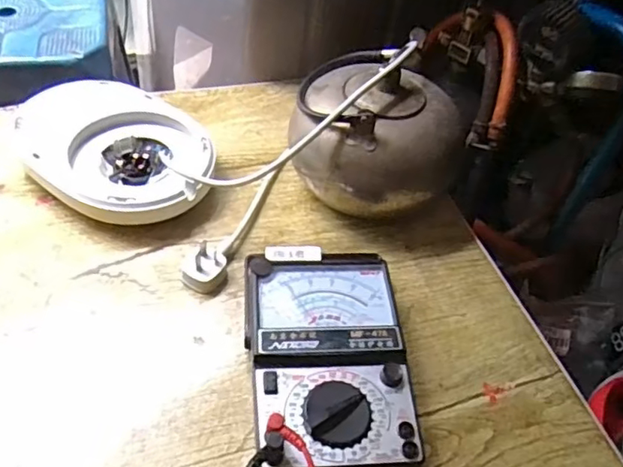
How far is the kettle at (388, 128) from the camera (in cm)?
55.8
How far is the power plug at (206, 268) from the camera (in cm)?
48.9
